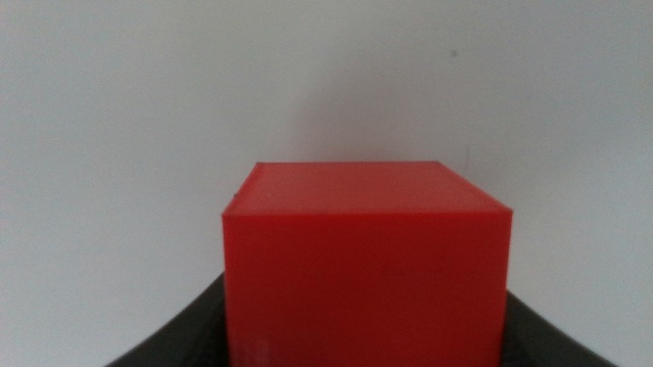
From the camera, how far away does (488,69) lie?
0.142 metres

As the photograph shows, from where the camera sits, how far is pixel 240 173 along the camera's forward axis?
0.487 feet

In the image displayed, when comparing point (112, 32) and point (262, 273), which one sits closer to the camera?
point (262, 273)

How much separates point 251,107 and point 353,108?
1.24 inches

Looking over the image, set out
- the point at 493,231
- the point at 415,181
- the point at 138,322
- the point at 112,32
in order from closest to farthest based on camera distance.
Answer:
1. the point at 493,231
2. the point at 415,181
3. the point at 112,32
4. the point at 138,322

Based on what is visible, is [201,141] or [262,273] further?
[201,141]

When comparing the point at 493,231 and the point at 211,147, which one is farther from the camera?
the point at 211,147

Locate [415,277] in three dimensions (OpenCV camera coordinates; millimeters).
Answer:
(17, 18, 89)

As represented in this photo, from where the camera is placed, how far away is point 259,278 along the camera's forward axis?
3.46 inches

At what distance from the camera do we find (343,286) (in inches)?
3.49

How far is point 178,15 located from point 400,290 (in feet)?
0.335

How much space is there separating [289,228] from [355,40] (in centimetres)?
7.5

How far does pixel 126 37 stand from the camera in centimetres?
13.8

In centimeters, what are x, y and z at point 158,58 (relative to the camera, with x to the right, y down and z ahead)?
(-5.0, -3.7, 13.9)

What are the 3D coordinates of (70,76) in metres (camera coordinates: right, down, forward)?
(-0.077, -0.032, 0.140)

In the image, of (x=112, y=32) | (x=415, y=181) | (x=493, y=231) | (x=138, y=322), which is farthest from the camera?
(x=138, y=322)

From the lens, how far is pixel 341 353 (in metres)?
0.092

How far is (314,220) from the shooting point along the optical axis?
85 millimetres

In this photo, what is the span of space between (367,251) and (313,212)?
1.3 cm

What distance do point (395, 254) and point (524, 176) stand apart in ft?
0.273

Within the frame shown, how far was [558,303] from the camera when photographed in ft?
0.536

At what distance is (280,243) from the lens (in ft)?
0.283

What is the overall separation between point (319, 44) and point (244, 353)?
0.090 metres
